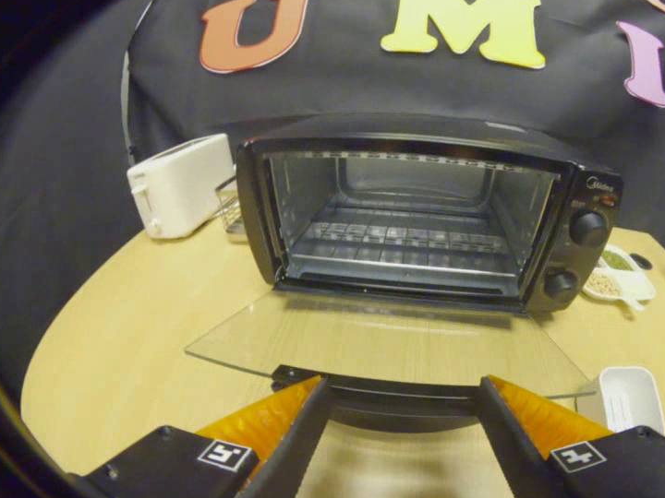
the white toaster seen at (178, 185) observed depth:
446 mm.
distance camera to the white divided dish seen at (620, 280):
268 mm.
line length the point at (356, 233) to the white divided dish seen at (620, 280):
385 mm.
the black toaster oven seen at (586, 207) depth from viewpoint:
174 mm.
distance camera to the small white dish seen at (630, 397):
128 mm.
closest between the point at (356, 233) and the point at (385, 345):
The point at (385, 345).
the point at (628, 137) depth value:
381 mm.
